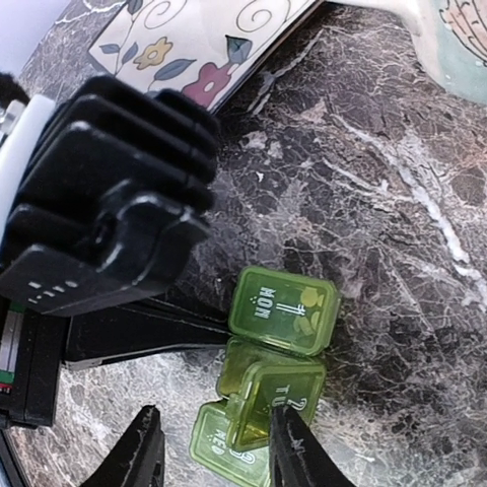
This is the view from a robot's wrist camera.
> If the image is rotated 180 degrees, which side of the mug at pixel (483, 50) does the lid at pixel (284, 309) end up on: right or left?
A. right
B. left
A. right
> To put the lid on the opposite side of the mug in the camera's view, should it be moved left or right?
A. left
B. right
B. right
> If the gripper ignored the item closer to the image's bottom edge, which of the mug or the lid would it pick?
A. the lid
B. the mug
B. the mug
